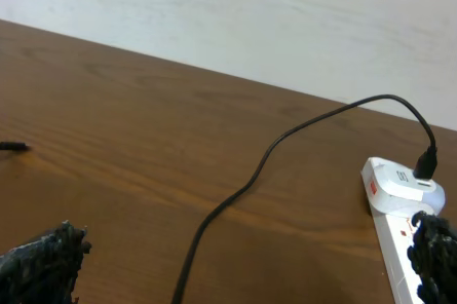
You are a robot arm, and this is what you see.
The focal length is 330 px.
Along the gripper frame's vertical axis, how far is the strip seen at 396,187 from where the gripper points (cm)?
Down by 11.1 centimeters
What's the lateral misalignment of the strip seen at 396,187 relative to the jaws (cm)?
Right by 15.1 centimeters
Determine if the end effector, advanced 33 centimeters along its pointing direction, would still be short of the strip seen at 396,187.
No
